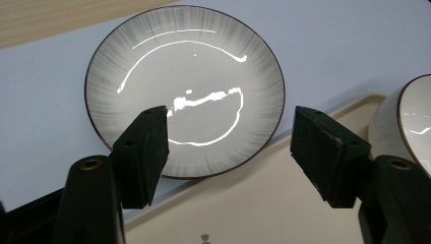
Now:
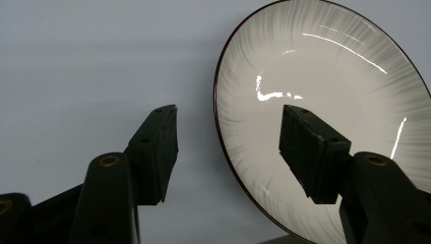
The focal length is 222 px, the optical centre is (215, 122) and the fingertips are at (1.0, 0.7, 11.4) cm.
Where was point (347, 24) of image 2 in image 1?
[195, 15]
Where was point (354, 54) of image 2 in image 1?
[213, 33]
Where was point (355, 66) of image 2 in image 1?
[216, 43]
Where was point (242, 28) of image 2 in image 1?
[103, 48]
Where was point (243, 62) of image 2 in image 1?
[116, 70]
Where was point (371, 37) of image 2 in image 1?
[216, 18]
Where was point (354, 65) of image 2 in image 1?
[215, 42]
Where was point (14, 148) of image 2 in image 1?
out of view
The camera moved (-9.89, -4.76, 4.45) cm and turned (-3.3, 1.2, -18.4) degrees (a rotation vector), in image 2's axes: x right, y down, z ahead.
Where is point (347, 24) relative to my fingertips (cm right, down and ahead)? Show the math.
In image 1: (195, 15)
Lens distortion: small
Without the rotation = (195, 15) rotated by (3.3, -1.2, 18.4) degrees = (228, -3)
Disparity in x = 228 - 347 = -119 px
Pixels from centre = 228 - 215 = 13 px
Depth = (focal length * move right - pixels from centre * move ahead) / disparity = (222 * (-9.89) - 13 * 4.45) / (-119) = (-2195.58 - 57.85) / (-119) = -2253.43 / (-119) = 18.9 cm
Right of the camera = (x - centre x) * depth / focal length = (347 - 215) * 18.9 / 222 = 11.2 cm
Down from the camera = (y - centre y) * depth / focal length = (24 - 122) * 18.9 / 222 = -8.3 cm
From the fingertips = (right, down, depth) - fingertips = (11.2, -8.3, 18.9) - (1.0, 0.7, 11.4) = (10.2, -9.0, 7.5) cm
Between the fingers? no
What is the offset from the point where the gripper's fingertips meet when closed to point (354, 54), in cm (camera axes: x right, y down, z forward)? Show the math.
In image 1: (213, 33)
Lens distortion: small
Without the rotation = (213, 33) rotated by (3.3, -1.2, 18.4) degrees = (239, 21)
Disparity in x = 239 - 354 = -115 px
Pixels from centre = 239 - 215 = 24 px
Depth = (focal length * move right - pixels from centre * move ahead) / disparity = (222 * (-9.89) - 24 * 4.45) / (-115) = (-2195.58 - 106.8) / (-115) = -2302.38 / (-115) = 20.0 cm
Right of the camera = (x - centre x) * depth / focal length = (354 - 215) * 20.0 / 222 = 12.5 cm
Down from the camera = (y - centre y) * depth / focal length = (54 - 122) * 20.0 / 222 = -6.1 cm
From the fingertips = (right, down, depth) - fingertips = (12.5, -6.1, 20.0) - (1.0, 0.7, 11.4) = (11.5, -6.8, 8.6) cm
Between the fingers? no
